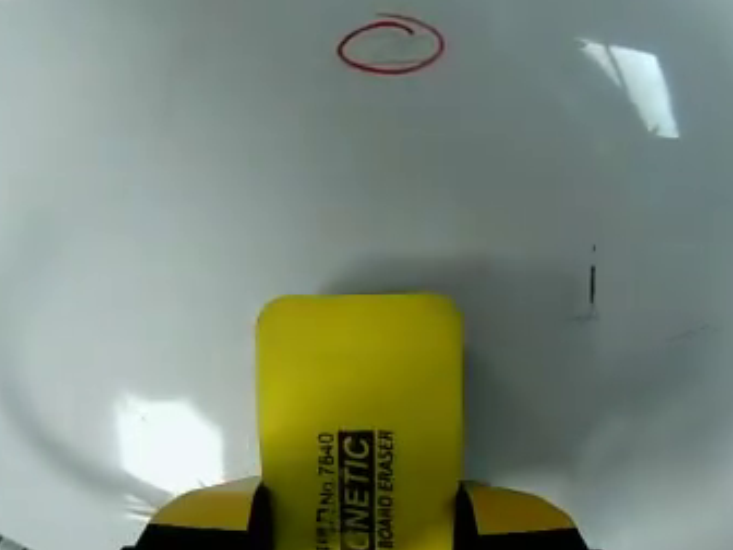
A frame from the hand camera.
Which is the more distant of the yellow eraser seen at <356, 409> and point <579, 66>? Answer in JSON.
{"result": "point <579, 66>"}
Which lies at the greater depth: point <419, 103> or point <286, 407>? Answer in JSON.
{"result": "point <419, 103>"}
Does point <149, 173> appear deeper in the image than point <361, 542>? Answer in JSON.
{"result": true}
